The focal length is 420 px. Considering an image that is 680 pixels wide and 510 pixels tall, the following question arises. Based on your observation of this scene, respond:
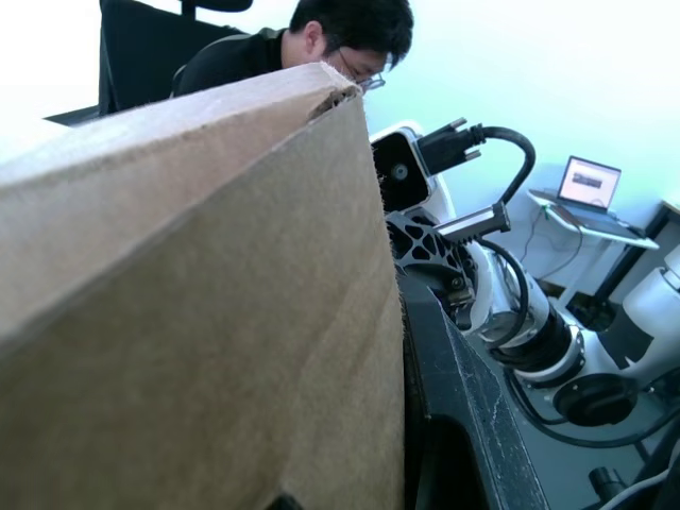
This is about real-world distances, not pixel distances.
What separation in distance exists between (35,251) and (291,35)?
97.9 centimetres

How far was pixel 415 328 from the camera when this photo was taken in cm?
7.2

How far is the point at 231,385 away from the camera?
0.154ft

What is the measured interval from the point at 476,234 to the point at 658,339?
0.771 ft

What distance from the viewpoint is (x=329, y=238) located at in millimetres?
61

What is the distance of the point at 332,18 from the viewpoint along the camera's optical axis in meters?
0.872

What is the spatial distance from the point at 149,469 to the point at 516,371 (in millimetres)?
349

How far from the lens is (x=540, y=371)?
33.6 centimetres

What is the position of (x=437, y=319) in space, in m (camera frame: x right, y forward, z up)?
(0.017, 0.074, -0.012)

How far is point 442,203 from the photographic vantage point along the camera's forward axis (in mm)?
221

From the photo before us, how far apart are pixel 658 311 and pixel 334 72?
1.168 ft

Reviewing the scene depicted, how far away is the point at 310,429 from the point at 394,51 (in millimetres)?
953

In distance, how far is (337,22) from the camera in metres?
0.871

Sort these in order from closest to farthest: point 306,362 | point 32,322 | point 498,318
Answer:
point 32,322 < point 306,362 < point 498,318

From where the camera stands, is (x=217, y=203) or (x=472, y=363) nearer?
(x=217, y=203)

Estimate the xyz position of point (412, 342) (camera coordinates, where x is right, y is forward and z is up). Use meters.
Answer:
(0.012, 0.069, -0.015)

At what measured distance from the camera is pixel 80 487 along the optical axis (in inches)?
1.39

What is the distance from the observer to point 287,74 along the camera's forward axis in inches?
3.13

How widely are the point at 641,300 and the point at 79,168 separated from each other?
397 millimetres

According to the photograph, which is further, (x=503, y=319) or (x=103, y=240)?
(x=503, y=319)

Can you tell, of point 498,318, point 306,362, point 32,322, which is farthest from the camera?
point 498,318

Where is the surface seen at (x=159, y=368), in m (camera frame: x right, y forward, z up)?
(-0.018, 0.042, -0.012)

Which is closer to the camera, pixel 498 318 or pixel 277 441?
pixel 277 441
